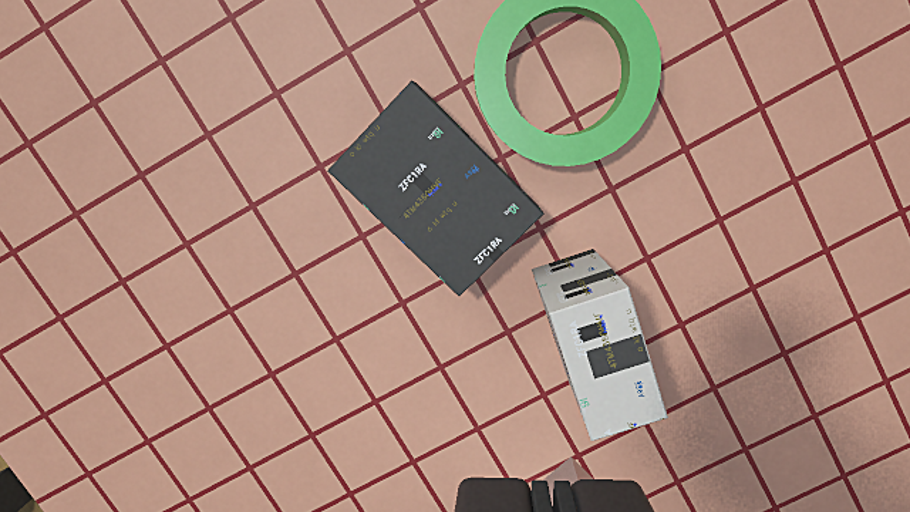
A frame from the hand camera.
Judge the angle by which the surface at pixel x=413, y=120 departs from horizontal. 0°
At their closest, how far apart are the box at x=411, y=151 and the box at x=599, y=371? 3 centimeters
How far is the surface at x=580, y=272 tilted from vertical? 0°
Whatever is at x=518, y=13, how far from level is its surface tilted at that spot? 0°
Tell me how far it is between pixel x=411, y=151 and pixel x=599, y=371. 17 centimeters
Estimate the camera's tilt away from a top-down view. 12°
